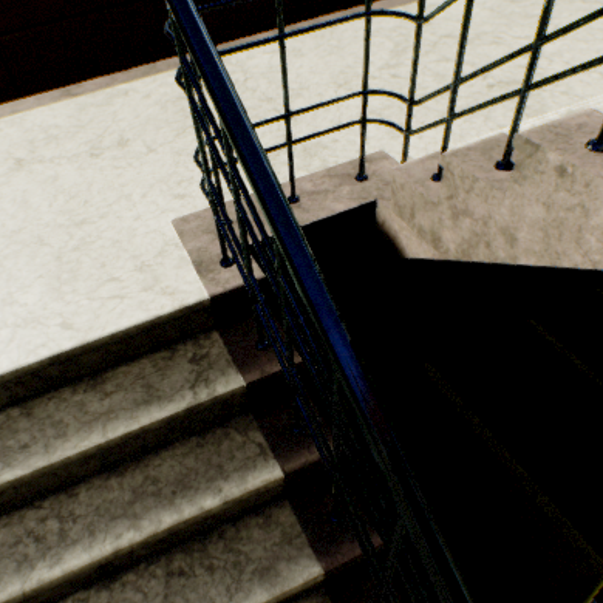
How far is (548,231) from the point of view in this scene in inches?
54.6

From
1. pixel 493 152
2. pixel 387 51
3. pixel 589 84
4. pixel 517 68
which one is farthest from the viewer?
pixel 387 51

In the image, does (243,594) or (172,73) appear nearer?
(243,594)

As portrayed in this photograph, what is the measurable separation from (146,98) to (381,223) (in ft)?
5.94

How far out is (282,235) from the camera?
3.52 ft

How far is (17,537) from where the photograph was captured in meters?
1.50

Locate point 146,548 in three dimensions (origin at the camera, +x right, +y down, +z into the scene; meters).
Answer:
(-0.54, 0.85, 1.58)

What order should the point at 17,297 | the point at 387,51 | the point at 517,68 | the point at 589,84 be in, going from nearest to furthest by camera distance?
the point at 17,297 < the point at 589,84 < the point at 517,68 < the point at 387,51

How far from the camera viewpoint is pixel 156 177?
2413 millimetres

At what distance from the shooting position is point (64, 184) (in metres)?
2.43

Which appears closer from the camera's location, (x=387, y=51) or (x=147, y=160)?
(x=147, y=160)

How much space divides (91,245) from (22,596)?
133 cm

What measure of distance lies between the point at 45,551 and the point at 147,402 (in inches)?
22.5

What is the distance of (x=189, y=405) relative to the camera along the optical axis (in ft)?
5.40

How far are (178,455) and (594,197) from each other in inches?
56.8

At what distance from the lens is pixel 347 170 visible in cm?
233

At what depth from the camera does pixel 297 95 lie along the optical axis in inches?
116

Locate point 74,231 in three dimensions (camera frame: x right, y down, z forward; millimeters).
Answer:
(-995, -300, 2134)

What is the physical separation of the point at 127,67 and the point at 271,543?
3192mm

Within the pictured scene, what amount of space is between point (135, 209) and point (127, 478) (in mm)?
1189

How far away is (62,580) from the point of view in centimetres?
141

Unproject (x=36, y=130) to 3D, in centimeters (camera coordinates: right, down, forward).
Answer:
(-155, -98, 289)

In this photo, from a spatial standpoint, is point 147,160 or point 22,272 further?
point 147,160
